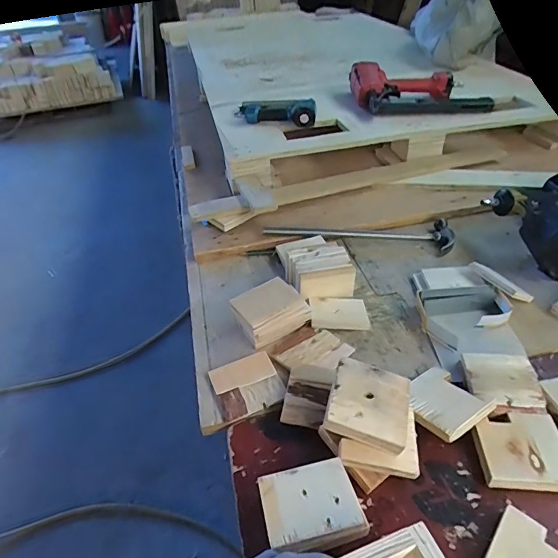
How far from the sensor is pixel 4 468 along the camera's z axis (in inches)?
44.49

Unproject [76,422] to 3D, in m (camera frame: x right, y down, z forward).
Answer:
(-0.591, 0.420, 1.237)

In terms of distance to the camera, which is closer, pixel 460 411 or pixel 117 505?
pixel 460 411

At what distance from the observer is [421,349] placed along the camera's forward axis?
612 mm

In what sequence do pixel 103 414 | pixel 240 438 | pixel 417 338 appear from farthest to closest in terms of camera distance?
pixel 103 414 > pixel 417 338 > pixel 240 438

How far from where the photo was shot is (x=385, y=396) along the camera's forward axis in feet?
1.596

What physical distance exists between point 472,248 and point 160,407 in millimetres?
959

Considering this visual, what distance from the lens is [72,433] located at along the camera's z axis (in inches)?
47.98

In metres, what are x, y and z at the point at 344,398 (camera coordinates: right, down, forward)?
(0.074, 0.134, 0.475)

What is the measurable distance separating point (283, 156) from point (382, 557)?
2.560 feet

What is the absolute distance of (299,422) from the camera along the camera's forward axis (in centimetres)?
51.4

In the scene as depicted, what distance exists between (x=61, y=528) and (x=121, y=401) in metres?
0.357

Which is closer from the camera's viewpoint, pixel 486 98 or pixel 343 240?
pixel 343 240

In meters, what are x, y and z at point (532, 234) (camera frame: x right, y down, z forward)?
(0.415, -0.073, 0.695)

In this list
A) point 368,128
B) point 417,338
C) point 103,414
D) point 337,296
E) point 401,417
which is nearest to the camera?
point 401,417

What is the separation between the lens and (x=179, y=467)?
111.8 cm

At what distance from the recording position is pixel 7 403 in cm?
125.3

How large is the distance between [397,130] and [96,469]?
1160 millimetres

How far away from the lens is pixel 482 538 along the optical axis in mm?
424

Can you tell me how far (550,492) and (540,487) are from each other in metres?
0.012

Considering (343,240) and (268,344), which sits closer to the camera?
(268,344)

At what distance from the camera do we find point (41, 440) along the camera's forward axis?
1192mm

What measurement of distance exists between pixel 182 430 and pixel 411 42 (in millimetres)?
1461
